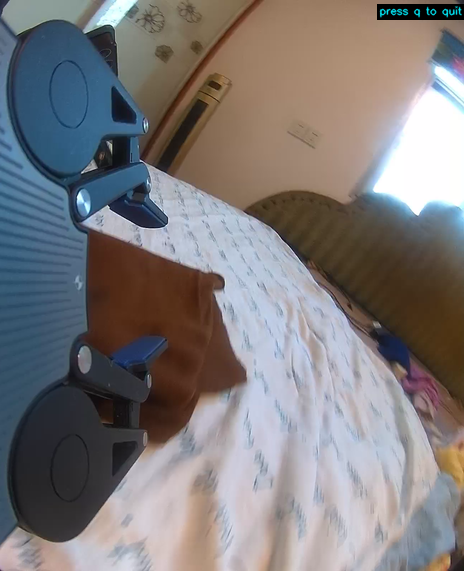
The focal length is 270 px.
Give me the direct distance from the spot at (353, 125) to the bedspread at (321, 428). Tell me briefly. About 149.3 centimetres.
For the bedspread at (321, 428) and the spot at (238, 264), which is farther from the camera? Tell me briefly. Probably the spot at (238, 264).
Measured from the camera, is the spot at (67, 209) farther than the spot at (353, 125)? no
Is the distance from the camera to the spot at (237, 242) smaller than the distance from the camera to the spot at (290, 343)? no
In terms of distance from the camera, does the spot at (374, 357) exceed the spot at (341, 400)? yes
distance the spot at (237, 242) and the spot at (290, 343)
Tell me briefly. Roughly 33.3 centimetres.
